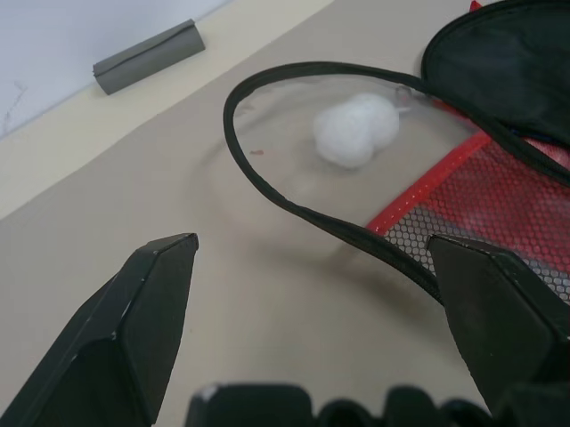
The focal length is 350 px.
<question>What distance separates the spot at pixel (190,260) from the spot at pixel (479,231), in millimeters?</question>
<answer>181</answer>
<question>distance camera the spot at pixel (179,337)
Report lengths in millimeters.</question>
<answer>85</answer>
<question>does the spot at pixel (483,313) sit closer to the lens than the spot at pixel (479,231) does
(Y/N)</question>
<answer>Y</answer>
